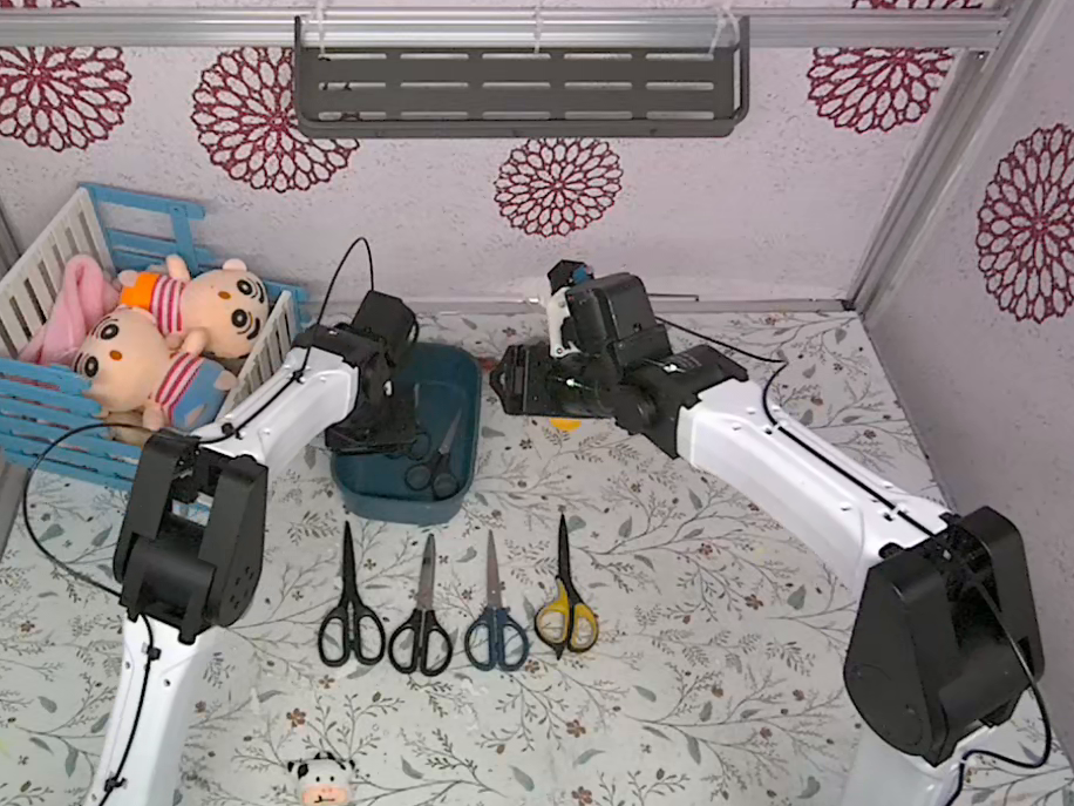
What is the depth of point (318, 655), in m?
0.913
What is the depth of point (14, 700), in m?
0.887
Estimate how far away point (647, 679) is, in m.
0.902
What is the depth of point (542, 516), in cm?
102.5
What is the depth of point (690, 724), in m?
0.874
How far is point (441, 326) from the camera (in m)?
1.225
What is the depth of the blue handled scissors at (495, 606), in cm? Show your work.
True size ≈ 13.6 cm
Endpoints: (495, 546), (495, 666)
Apparent size = 666 - 546 = 120 px
Focal length ≈ 870 px
Depth = focal length · true size / apparent size = 870 · 13.6 / 120 = 98.6 cm
